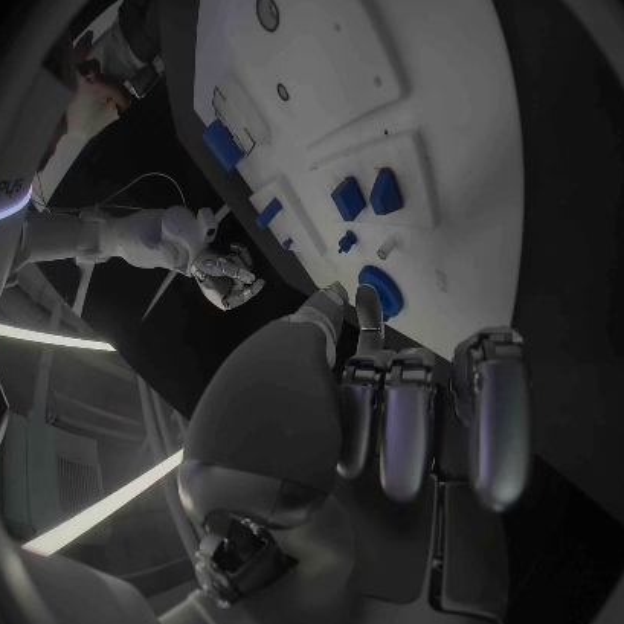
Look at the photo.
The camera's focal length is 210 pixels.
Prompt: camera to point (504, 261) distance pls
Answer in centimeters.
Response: around 8.7 centimeters

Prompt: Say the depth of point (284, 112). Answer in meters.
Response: around 0.138 meters

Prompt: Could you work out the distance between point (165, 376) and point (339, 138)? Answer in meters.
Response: around 1.558 meters

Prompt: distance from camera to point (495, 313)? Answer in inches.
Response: around 4.5 inches

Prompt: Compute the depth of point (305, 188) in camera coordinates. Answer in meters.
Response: around 0.220 meters

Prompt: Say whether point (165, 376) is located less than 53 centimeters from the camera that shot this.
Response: no

